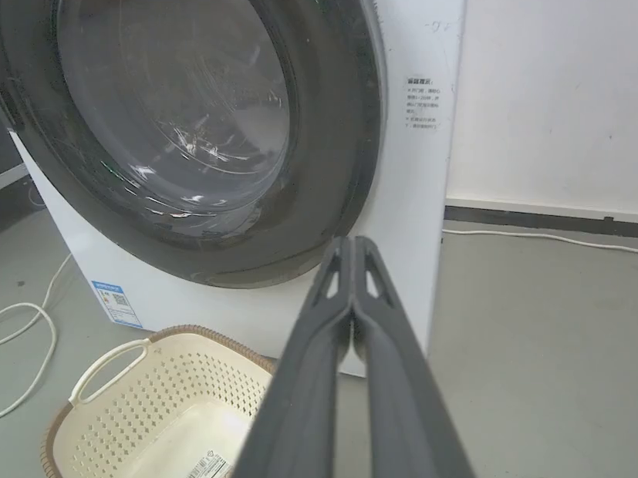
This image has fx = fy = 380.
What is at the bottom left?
A cream laundry basket
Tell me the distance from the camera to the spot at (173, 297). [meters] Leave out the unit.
0.655
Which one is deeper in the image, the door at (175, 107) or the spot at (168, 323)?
spot at (168, 323)
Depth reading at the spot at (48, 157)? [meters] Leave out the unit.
0.507
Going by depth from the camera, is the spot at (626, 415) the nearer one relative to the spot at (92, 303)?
Yes.
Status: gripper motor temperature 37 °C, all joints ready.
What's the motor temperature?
The gripper motor is at 37 °C.
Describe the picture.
A robot gripper is in front of a white front-loading washing machine, with a cream basket on the grey floor and white cables to either side.
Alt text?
A gripper points toward the front of a white machine with a round dark door, above a grey floor.
